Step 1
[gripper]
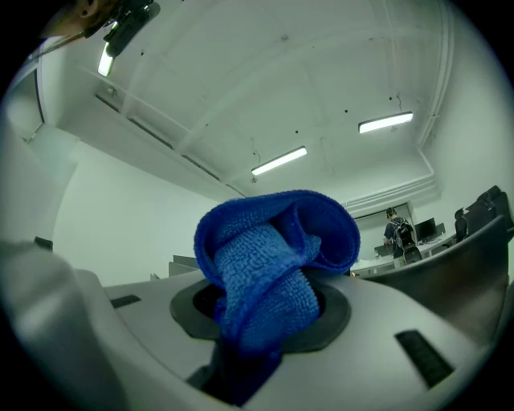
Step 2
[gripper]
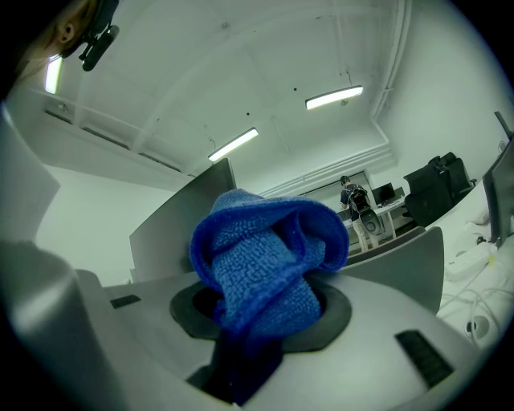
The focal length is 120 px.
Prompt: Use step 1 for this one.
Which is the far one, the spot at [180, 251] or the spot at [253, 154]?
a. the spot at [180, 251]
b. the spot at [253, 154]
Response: b

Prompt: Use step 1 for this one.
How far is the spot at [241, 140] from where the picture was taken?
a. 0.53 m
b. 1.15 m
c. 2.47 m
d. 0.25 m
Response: c

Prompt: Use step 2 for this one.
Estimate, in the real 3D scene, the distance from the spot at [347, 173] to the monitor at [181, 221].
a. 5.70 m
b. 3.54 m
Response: b

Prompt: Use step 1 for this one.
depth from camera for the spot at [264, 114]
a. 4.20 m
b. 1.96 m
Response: b

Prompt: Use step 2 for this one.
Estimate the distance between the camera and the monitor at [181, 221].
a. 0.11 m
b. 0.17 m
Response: b

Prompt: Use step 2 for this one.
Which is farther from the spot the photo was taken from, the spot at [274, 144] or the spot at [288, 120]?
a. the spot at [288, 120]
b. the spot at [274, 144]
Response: b

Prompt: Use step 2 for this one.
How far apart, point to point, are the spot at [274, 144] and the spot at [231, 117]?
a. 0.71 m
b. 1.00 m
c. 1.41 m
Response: c

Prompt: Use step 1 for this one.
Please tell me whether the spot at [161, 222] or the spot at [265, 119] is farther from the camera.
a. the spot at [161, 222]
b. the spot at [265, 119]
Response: b

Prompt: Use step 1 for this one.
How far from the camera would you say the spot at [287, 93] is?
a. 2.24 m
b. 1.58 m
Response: b

